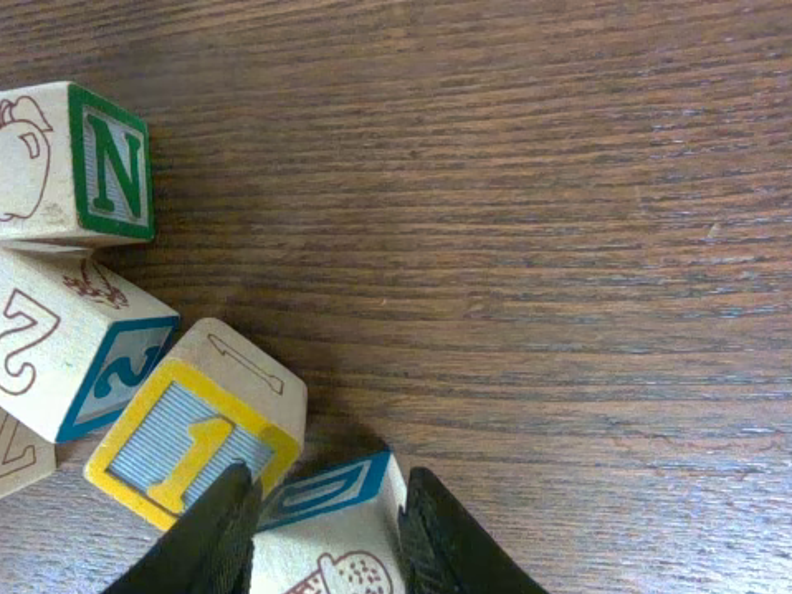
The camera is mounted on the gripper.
(1) A hand sweeping in sideways from the left side of the frame would come level with which one first, the blue-faced cube seen at (328,538) or the blue-lettered cube seen at (63,333)?
Solution: The blue-lettered cube.
(2) With a barrier placed midway between the blue-faced cube seen at (328,538) and the blue-lettered cube seen at (63,333), which side of it in the image, left or right, would the arm reach to grab the blue-faced cube seen at (328,538)?
Solution: Right.
